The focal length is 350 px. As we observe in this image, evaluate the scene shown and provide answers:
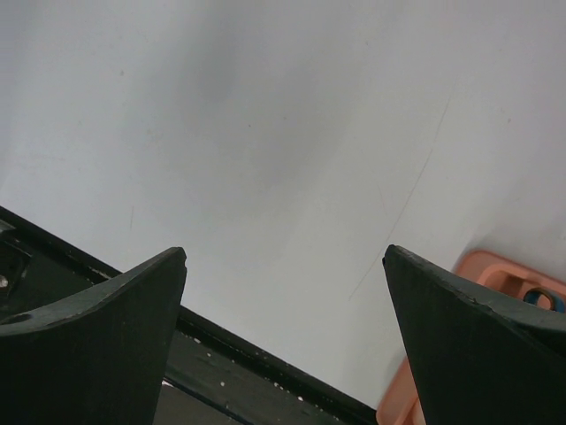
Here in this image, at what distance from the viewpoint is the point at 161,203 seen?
0.378m

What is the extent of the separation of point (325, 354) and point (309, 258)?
0.370 ft

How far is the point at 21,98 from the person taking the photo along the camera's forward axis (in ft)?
1.217

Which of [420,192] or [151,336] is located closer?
[151,336]

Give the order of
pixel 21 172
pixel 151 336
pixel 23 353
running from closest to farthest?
pixel 23 353, pixel 151 336, pixel 21 172

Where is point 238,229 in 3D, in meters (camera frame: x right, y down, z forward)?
(-0.053, 0.016, 0.378)

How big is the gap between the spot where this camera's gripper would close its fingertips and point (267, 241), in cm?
23.0

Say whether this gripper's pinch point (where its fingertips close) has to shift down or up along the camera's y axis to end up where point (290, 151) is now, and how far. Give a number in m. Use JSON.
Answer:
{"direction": "up", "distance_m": 0.084}

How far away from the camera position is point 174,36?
1.181 feet

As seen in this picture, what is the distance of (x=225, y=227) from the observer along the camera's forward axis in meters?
0.378

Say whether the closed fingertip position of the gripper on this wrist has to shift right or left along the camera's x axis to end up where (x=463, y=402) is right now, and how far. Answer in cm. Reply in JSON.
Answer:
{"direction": "right", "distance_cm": 4.5}

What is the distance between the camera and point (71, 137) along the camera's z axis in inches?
14.72

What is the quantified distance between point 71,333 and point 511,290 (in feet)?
1.317

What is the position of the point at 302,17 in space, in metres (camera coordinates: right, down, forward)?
(0.016, -0.204, 0.354)

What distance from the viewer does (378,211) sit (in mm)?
371

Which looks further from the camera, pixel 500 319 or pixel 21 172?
pixel 21 172

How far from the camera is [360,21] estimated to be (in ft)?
1.158

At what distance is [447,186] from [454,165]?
0.076 ft

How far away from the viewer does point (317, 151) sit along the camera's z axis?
36.7cm

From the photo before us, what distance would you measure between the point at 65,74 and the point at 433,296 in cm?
42.4

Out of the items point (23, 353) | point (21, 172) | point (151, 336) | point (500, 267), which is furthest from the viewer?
point (21, 172)

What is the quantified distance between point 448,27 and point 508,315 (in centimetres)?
37.0

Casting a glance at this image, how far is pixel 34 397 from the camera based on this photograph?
0.211 feet

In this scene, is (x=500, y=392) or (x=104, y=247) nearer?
(x=500, y=392)

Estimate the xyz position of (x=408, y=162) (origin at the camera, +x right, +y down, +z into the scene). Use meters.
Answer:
(0.128, -0.055, 0.365)

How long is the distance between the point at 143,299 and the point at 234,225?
0.892 ft

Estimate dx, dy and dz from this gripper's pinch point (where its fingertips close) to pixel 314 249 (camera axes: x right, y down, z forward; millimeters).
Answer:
(31, 21, 228)
